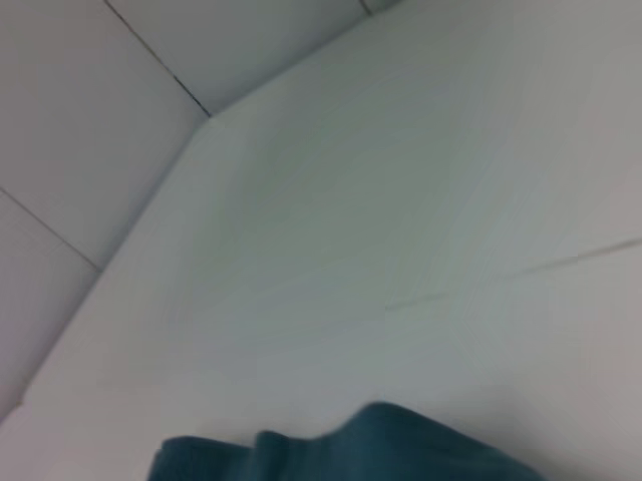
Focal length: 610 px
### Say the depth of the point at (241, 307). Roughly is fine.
0.54 m.

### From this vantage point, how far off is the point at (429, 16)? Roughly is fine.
0.74 m.

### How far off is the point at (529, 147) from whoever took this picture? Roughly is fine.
0.43 m.

